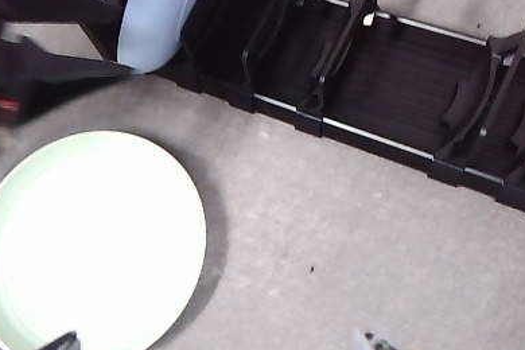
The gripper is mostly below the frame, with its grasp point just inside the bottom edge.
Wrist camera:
### Does the green plate at 90,248 lie on the left-hand or right-hand side of the gripper?
left

### How much farther forward along the approach axis is the green plate at 90,248 than the fingertips (inches)? No need to be exact. Don't use digits.
fourteen inches

